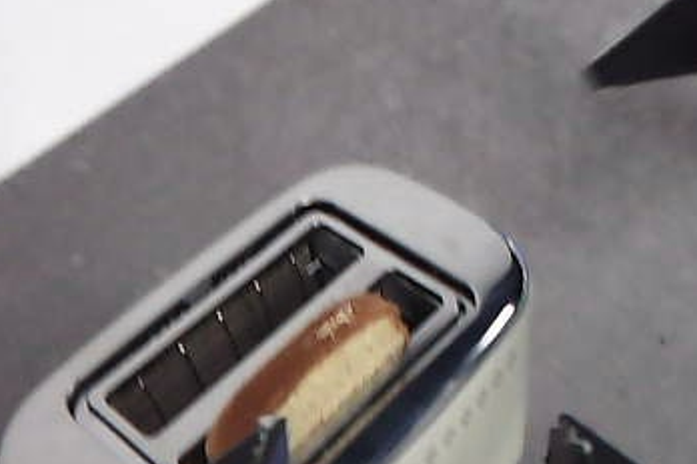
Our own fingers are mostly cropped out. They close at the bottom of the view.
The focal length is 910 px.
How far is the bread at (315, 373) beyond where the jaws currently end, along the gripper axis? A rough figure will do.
Approximately 21 cm.
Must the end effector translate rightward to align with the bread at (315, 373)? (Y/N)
N
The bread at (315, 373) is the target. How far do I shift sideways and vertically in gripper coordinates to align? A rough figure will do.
It's 4 cm left and 10 cm down.
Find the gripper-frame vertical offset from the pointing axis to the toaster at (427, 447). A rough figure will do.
It's 15 cm down.
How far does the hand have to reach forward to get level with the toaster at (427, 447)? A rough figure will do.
I'd say 24 cm.
